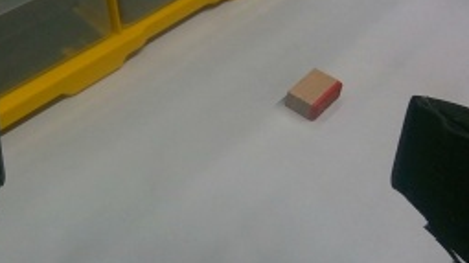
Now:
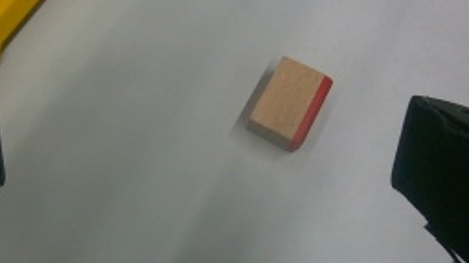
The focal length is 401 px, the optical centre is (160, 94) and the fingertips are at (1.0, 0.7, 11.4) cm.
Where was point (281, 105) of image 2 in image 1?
[308, 89]
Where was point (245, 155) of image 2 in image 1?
[278, 119]
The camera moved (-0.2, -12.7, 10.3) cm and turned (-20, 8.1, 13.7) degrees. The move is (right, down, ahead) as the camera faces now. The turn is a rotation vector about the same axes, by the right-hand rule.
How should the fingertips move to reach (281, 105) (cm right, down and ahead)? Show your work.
Same point in image 1: (308, 89)
Lens distortion: small
Without the rotation = (308, 89) rotated by (20, -8.1, -13.7) degrees = (233, -84)
Parallax in y = -84 - 105 = -189 px
Pixels from centre = -84 - 94 = -178 px
Depth = (focal length * move down - pixels from centre * move ahead) / parallax = (401 * (-12.7) - (-178) * 10.3) / (-189) = (-5092.7 - (-1833.4)) / (-189) = -3259.3 / (-189) = 17.2 cm
Right of the camera = (x - centre x) * depth / focal length = (281 - 160) * 17.2 / 401 = 5.2 cm
Down from the camera = (y - centre y) * depth / focal length = (105 - 94) * 17.2 / 401 = 0.5 cm
From the fingertips = (right, down, depth) - fingertips = (5.2, 0.5, 17.2) - (1.0, 0.7, 11.4) = (4.2, -0.2, 5.8) cm
Between the fingers? no
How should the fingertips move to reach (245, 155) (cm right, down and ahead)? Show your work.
Same point in image 1: (278, 119)
Lens distortion: small
Without the rotation = (278, 119) rotated by (20, -8.1, -13.7) degrees = (208, -45)
Parallax in y = -45 - 155 = -200 px
Pixels from centre = -45 - 94 = -139 px
Depth = (focal length * move down - pixels from centre * move ahead) / parallax = (401 * (-12.7) - (-139) * 10.3) / (-200) = (-5092.7 - (-1431.7)) / (-200) = -3661 / (-200) = 18.3 cm
Right of the camera = (x - centre x) * depth / focal length = (245 - 160) * 18.3 / 401 = 3.9 cm
Down from the camera = (y - centre y) * depth / focal length = (155 - 94) * 18.3 / 401 = 2.8 cm
From the fingertips = (right, down, depth) - fingertips = (3.9, 2.8, 18.3) - (1.0, 0.7, 11.4) = (2.9, 2.1, 6.9) cm
Between the fingers? no
